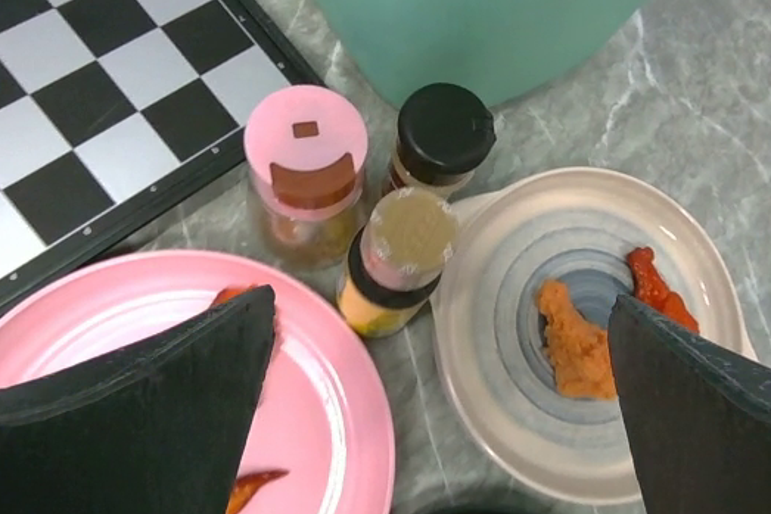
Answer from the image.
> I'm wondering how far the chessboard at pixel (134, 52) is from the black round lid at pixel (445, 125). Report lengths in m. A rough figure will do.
0.18 metres.
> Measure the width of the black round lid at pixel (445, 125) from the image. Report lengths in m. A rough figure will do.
0.04 metres.
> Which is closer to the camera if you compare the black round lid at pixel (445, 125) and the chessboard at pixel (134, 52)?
The black round lid.
